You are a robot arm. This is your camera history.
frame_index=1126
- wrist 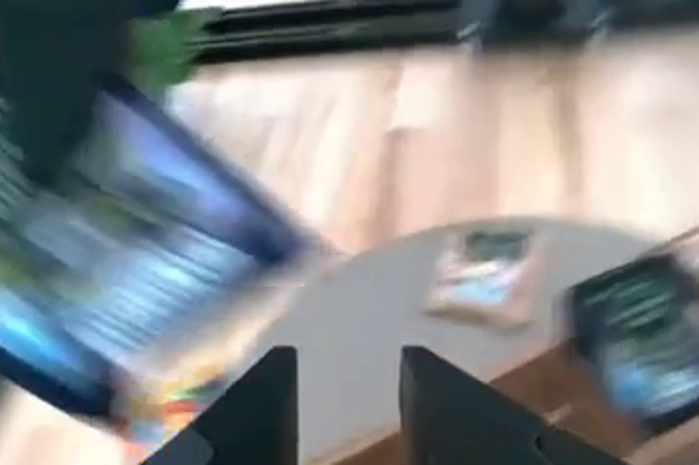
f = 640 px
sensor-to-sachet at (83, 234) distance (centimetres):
12
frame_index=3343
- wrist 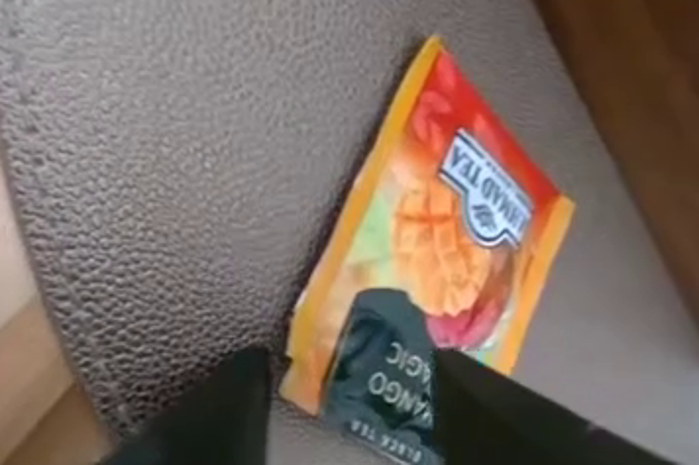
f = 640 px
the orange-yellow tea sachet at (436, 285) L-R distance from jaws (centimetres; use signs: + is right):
2
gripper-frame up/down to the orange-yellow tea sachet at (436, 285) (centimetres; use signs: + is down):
-1
